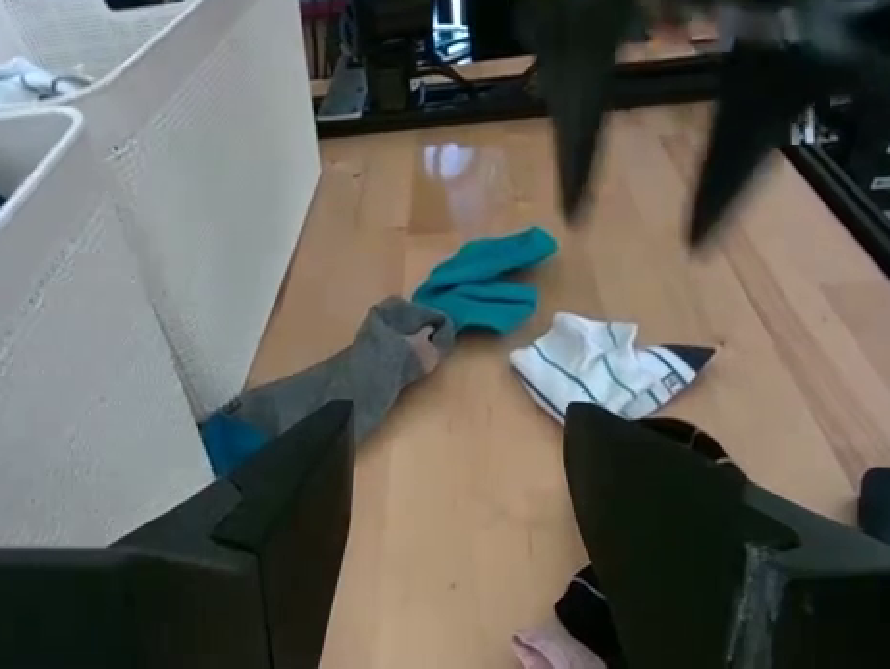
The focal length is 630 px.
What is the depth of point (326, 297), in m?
0.516
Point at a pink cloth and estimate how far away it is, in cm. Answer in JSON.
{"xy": [551, 641], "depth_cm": 27.7}
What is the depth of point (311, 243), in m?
0.583
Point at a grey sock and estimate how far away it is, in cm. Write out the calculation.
Location: (403, 342)
Endpoints: (273, 436), (448, 320)
Size in pixels = sqrt((448 - 273)**2 + (436 - 320)**2) = 210 px
True size ~ 14.0 cm
Distance = focal length * true size / size in pixels = 630 * 14.0 / 210 = 42.0 cm
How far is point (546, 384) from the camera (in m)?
0.395
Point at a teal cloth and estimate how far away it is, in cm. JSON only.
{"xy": [484, 301], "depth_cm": 45.8}
